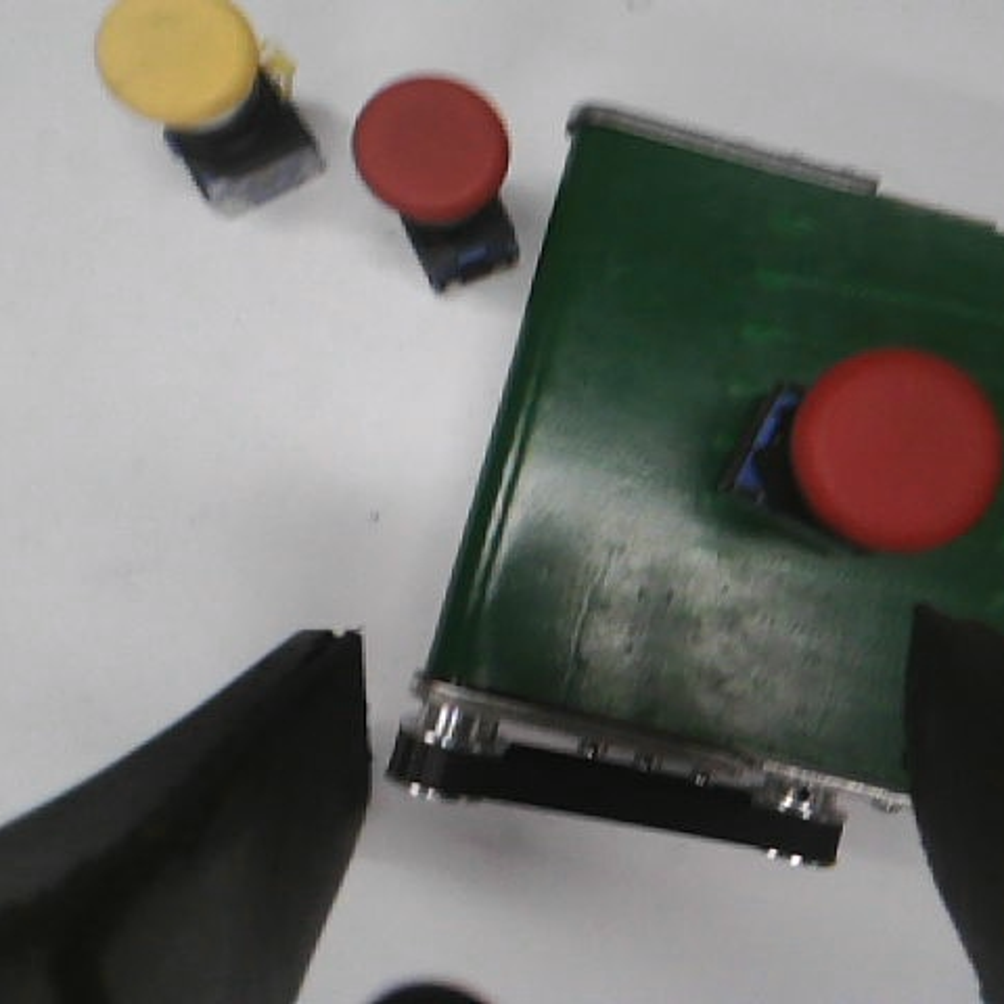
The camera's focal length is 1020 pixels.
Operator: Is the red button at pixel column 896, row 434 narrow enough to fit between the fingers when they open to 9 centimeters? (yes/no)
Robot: Yes.
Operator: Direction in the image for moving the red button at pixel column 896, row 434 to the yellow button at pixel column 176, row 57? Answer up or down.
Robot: Up.
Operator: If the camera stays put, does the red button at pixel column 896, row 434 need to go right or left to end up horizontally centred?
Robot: Left.
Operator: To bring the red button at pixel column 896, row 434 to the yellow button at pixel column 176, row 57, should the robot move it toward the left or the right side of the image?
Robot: Left.
